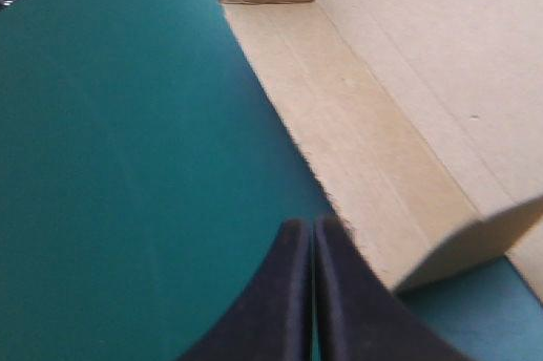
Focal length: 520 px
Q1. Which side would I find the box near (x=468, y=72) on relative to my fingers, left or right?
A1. right

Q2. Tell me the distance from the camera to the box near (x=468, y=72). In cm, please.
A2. 41.5

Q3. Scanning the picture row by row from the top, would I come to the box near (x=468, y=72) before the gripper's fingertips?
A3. yes

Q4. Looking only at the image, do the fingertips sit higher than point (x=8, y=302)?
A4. yes

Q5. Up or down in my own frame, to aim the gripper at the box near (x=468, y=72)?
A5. down

